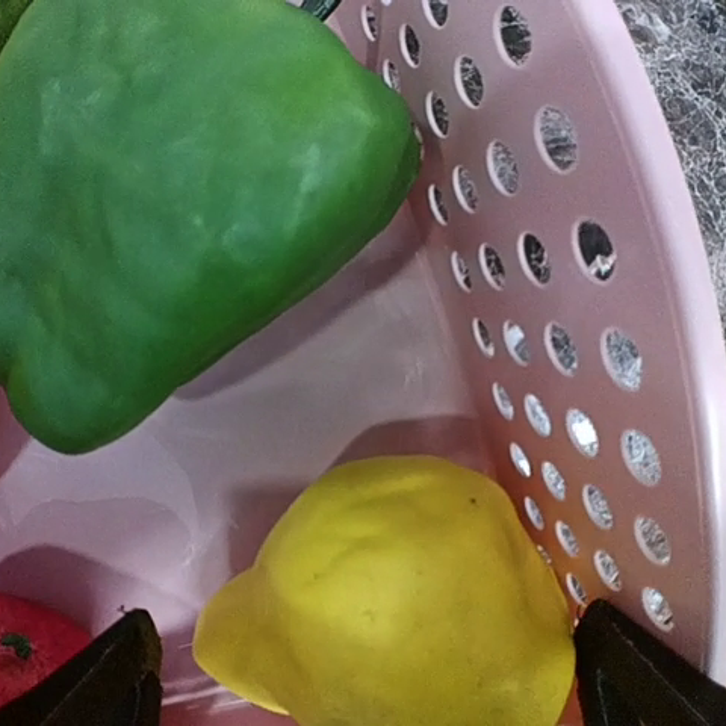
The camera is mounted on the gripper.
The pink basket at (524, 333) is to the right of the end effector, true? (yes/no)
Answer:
Yes
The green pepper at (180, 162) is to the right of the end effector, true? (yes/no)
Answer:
No
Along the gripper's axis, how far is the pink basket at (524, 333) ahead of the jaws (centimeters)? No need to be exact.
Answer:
2 cm more.
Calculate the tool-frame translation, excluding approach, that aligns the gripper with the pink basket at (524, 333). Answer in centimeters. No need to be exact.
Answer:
Move 3 cm to the right and 6 cm up.
